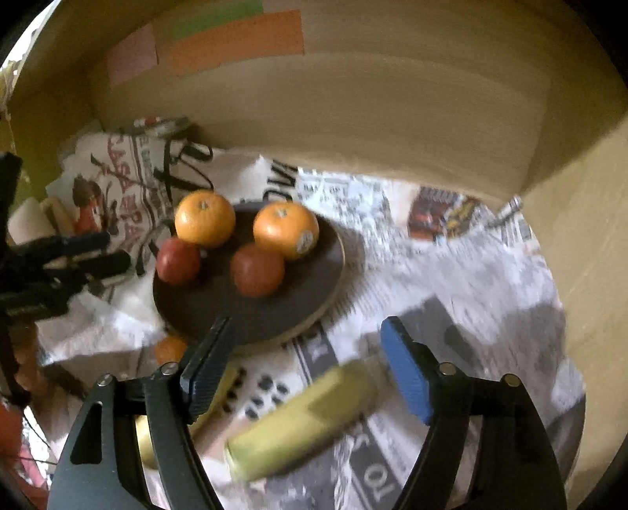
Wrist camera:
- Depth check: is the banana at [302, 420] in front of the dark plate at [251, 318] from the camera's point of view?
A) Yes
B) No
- A) Yes
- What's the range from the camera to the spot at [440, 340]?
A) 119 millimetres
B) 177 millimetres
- B) 177 millimetres
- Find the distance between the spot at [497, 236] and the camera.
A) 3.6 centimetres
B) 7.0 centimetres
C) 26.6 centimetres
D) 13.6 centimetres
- C) 26.6 centimetres
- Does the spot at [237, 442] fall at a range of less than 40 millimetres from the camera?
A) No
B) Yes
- A) No
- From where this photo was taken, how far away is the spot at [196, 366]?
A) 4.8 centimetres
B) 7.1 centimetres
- B) 7.1 centimetres
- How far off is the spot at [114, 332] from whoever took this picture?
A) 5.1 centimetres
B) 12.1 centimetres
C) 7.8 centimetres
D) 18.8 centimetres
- D) 18.8 centimetres
